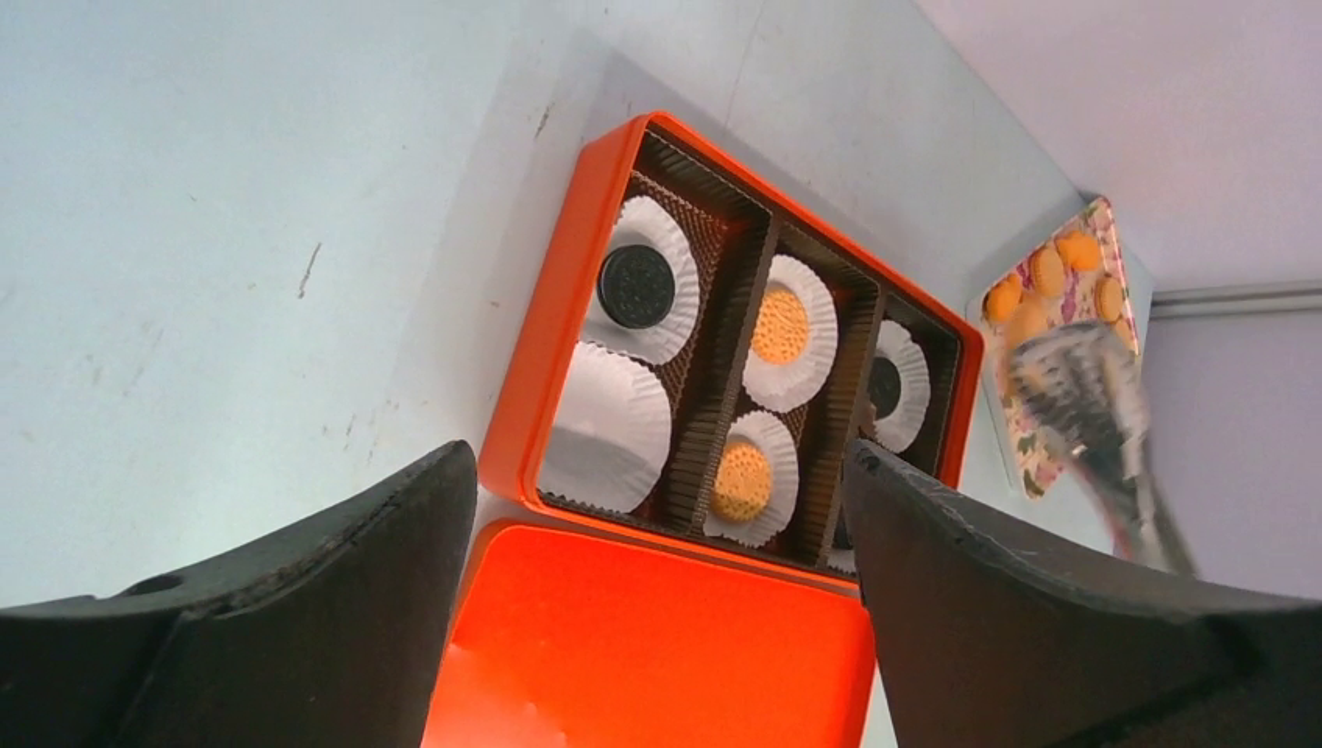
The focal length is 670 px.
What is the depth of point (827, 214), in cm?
47.4
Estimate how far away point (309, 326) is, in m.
0.285
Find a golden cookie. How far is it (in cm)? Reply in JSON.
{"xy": [741, 497], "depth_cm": 40.9}
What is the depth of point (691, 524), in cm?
35.0
